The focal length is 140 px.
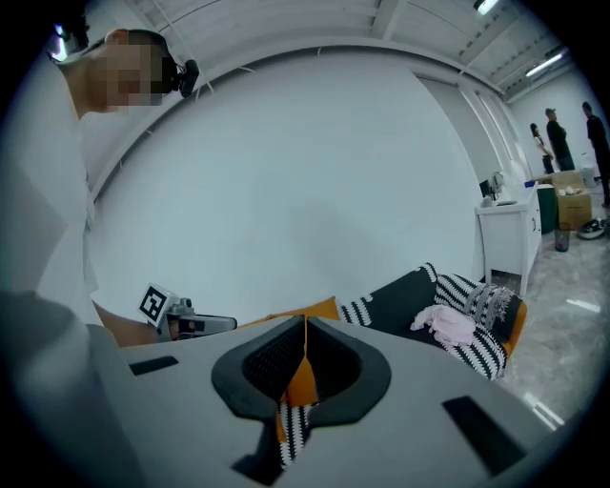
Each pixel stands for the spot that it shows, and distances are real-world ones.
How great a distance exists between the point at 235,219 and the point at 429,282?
50.66 inches

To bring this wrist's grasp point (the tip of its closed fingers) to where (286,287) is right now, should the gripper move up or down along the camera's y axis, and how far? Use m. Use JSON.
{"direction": "down", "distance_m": 0.187}

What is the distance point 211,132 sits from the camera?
770 millimetres

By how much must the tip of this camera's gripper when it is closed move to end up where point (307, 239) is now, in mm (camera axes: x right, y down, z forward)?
(13, -97, 721)

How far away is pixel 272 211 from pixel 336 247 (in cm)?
43.5

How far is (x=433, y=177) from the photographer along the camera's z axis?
2.607 feet

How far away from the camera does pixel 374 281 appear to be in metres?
0.84

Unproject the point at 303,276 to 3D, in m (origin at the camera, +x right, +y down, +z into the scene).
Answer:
(-0.017, 0.175, 0.839)

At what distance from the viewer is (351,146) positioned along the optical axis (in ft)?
2.59

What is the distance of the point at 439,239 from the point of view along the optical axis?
824 millimetres

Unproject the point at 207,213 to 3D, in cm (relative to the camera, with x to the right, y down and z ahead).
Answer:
(-64.0, -22.2, 81.1)

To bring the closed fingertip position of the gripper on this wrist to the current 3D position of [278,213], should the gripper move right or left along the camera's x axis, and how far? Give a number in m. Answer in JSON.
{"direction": "left", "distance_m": 0.154}

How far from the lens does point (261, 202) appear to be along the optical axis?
0.81 m

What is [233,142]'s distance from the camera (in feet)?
2.55

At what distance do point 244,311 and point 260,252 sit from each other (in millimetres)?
407

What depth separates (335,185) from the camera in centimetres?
80.8

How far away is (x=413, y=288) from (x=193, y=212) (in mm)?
1521

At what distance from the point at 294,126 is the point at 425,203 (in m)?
1.02

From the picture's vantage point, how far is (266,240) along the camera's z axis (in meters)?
0.82

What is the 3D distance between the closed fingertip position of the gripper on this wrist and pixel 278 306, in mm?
819

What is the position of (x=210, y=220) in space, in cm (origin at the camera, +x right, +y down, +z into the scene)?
(-61.6, -17.1, 81.4)

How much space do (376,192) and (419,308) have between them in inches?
31.01
